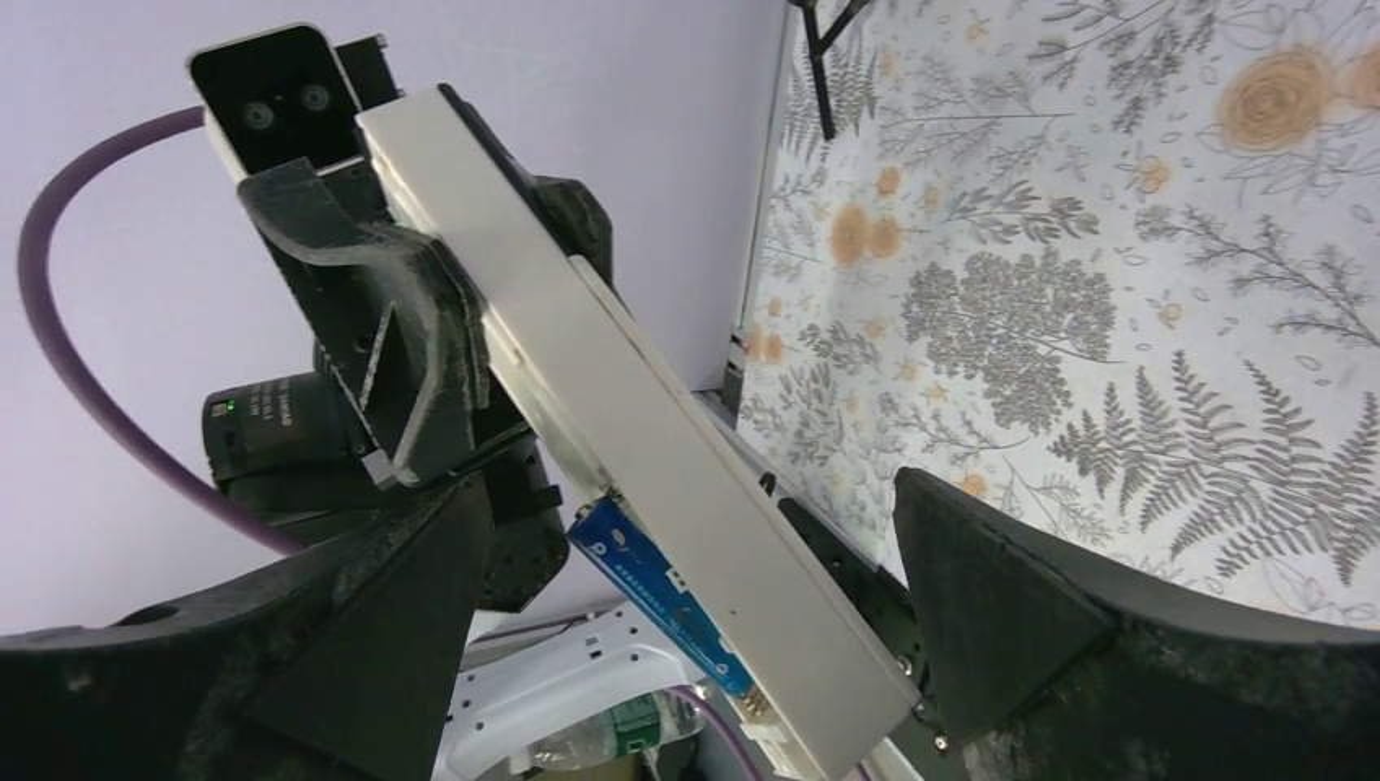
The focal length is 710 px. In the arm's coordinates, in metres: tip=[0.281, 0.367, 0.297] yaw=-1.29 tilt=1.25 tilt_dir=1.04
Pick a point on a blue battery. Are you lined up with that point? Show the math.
Blue battery: pixel (606, 536)
Going straight down, the gripper lands at: (1363, 405)
Error right in the image: about 0.016 m (measured parallel to the ground, though from here the point appears left of the landing spot)
Error up in the image: about -0.003 m
Image right, in the arm's axes = (cos(yaw), sin(yaw)) = (cos(-1.29), sin(-1.29)) = (0.277, -0.961)
Image up, in the arm's axes = (-sin(yaw), cos(yaw)) = (0.961, 0.277)
Move = error right * image right + error up * image up = 0.016 * (0.277, -0.961) + (-0.003) * (0.961, 0.277) = (0.002, -0.016) m
Goal = tip + move = (0.281, 0.367) + (0.002, -0.016) = (0.283, 0.351) m
Distance to move = sqrt(0.002^2 + (-0.016)^2) = 0.016 m
Lined up (within 0.02 m)? 0.016 < 0.02, so yes
